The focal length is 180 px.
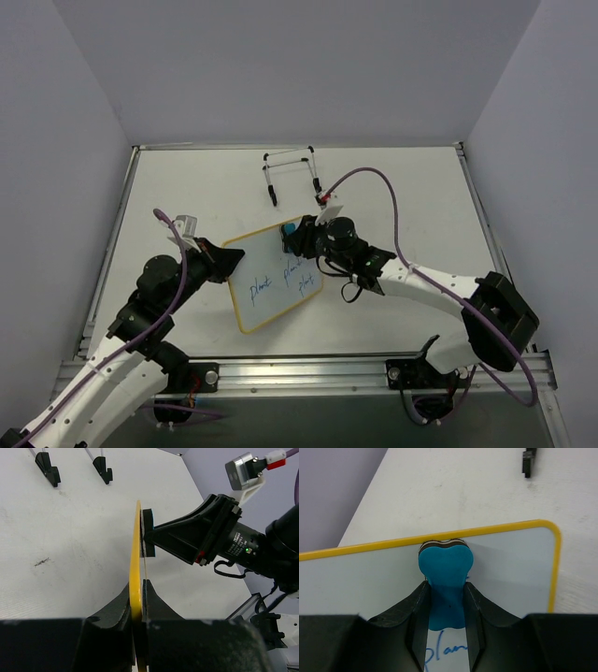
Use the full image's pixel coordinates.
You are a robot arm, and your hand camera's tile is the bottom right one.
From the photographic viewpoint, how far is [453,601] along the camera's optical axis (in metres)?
0.14

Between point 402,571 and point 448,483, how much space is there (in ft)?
1.00

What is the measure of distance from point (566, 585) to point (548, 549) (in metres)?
0.12

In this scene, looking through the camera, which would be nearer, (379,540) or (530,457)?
(530,457)

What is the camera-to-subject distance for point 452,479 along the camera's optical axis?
396mm

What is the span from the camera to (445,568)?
131mm

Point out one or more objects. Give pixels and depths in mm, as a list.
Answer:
- whiteboard [509,565]: 155 mm
- eraser [445,570]: 131 mm

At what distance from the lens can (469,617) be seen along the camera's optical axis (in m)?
0.10

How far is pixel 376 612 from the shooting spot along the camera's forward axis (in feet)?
0.54

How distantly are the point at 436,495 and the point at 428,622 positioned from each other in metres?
0.34

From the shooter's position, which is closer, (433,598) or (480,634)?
(480,634)

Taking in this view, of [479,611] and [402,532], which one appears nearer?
[479,611]

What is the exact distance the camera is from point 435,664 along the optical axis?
0.621 feet

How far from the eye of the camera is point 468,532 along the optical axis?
144 mm

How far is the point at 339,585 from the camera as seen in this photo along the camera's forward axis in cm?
15.3

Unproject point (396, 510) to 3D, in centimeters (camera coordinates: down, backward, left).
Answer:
(-12.6, -46.7, 13.0)

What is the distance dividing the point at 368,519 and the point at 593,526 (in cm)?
50.7

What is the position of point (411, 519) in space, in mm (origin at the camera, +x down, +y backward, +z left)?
(-94, -428, 85)
